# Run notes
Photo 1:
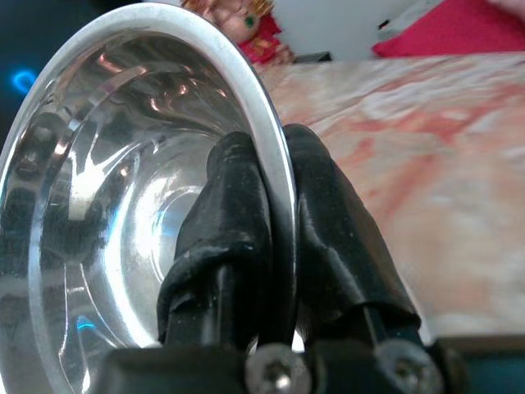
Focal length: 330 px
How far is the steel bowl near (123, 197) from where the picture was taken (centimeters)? 14.7 cm
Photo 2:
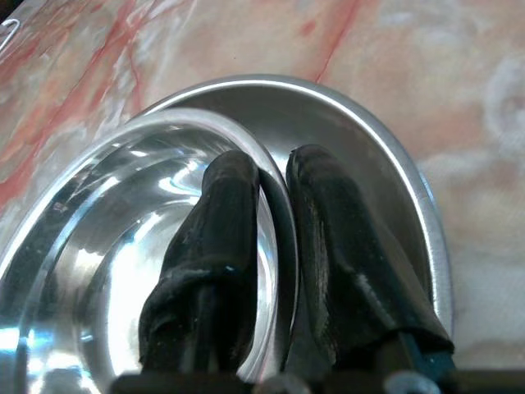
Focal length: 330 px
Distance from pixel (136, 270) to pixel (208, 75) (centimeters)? 15.4 cm
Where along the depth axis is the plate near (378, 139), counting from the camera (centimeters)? 13.5 cm
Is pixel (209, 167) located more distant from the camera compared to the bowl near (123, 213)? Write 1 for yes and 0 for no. 0
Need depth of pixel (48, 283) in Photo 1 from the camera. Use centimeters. 14.5 cm
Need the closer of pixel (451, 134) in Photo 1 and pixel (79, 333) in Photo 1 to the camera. pixel (79, 333) in Photo 1
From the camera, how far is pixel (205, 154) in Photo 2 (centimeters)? 13.4 cm
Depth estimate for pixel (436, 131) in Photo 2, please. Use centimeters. 13.7 cm
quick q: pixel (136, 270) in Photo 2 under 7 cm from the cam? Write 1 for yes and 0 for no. 0
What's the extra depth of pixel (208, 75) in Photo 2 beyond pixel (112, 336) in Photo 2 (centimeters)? 10.0 cm
